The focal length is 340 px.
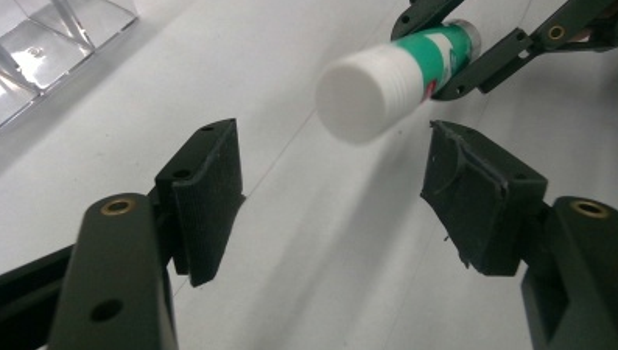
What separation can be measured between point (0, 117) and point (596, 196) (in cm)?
34.1

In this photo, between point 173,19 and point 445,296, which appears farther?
point 173,19

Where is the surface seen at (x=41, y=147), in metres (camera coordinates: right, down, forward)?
(-0.145, -0.015, 0.183)

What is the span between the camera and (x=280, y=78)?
0.22 metres

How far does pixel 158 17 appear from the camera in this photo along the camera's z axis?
237 mm

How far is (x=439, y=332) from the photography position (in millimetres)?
152

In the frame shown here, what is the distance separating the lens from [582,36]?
0.13 m

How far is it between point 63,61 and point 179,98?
7.6 centimetres

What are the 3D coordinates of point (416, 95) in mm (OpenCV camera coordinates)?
(37, -27, 116)

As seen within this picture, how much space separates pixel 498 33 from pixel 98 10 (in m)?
0.29

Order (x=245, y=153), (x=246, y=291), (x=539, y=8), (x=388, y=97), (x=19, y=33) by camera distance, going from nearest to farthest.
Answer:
(x=388, y=97)
(x=246, y=291)
(x=245, y=153)
(x=19, y=33)
(x=539, y=8)

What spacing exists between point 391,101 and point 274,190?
92 millimetres

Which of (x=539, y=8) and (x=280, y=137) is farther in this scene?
(x=539, y=8)

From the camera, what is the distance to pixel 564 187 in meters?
0.20

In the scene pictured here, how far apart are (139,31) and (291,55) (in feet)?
0.34

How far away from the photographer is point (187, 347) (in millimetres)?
142

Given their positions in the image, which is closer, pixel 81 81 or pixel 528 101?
pixel 81 81

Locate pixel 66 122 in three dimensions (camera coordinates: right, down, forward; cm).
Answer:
(-13.7, -3.0, 19.1)

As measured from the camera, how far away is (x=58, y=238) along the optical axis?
160 mm

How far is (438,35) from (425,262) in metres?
0.10

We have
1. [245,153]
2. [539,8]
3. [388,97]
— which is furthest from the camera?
[539,8]

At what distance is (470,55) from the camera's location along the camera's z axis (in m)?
0.15

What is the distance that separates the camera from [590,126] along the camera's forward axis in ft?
0.73
